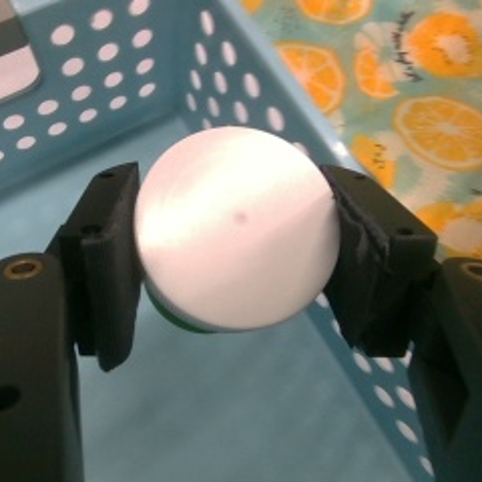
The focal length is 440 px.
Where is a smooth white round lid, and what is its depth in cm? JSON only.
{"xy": [237, 229], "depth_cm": 7.5}
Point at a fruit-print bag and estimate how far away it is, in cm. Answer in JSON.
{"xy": [466, 89], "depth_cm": 23.7}
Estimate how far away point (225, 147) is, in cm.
8.2
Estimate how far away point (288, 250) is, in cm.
7.6
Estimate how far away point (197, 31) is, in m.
0.165
